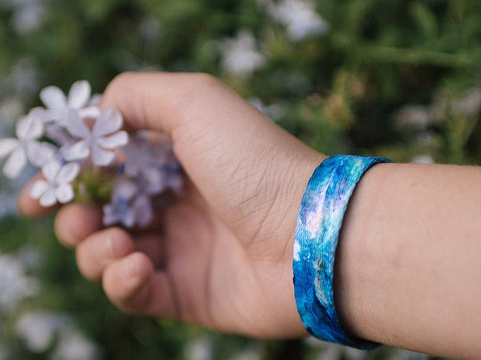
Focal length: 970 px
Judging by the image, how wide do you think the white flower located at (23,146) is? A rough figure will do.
2 centimeters
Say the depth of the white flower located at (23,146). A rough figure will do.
32 centimeters
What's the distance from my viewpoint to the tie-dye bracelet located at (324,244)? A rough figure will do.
29 centimeters
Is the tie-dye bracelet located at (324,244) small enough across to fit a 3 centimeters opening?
yes
